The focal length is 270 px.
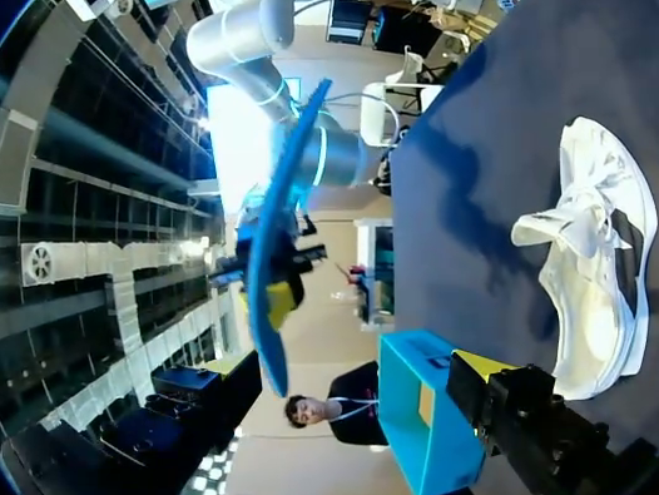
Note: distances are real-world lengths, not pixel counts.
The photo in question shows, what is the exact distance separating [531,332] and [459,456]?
0.918ft

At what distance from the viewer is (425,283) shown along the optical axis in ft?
2.382

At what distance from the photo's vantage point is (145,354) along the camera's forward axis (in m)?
3.433

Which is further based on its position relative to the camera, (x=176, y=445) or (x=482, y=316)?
(x=482, y=316)

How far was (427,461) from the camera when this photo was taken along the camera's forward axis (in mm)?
332

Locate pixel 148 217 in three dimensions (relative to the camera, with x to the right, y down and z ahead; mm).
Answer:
(-3391, -573, 4083)

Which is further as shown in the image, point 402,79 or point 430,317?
point 402,79

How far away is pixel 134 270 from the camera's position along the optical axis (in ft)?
11.766

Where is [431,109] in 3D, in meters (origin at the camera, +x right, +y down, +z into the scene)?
(0.273, -0.386, 0.624)

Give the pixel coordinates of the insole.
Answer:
[259,276]

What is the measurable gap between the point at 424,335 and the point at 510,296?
0.338 metres

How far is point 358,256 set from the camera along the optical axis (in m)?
2.093

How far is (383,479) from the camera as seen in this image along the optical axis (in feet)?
4.567

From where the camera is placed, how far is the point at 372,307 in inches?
70.79

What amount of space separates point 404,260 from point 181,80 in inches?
236.57

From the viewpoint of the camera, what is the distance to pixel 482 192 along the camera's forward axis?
438 millimetres

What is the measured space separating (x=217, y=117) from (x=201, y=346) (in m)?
5.418

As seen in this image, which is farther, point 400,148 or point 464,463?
point 400,148
